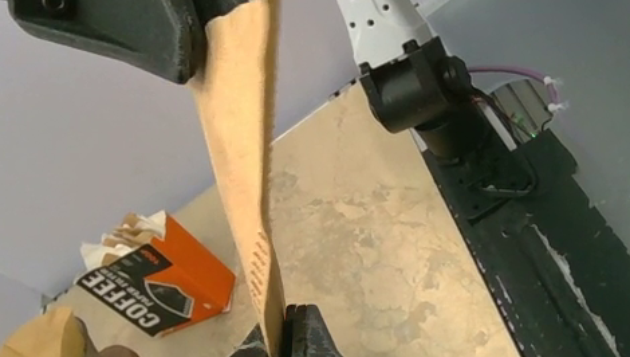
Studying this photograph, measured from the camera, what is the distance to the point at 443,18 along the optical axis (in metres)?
0.782

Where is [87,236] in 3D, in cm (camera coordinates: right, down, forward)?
(-39.2, 10.2, 99.3)

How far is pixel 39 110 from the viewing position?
2.729 ft

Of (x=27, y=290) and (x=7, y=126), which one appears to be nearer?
(x=7, y=126)

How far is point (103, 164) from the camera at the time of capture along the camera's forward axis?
0.906m

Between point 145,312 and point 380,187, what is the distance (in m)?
0.334

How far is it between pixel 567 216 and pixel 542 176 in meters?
0.054

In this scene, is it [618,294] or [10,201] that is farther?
[10,201]

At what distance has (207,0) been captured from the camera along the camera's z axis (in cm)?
13.5

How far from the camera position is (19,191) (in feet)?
2.996

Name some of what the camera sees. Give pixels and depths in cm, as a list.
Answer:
- filter (241, 137): 11.3 cm

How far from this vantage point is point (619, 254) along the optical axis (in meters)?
0.448

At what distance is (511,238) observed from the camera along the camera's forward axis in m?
0.521

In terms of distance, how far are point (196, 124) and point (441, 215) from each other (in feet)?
1.461

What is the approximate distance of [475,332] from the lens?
49.1 centimetres

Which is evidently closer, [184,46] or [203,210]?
[184,46]

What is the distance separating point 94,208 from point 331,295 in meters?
0.519

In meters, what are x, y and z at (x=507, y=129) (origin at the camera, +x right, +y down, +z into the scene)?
(0.198, -0.050, 0.596)
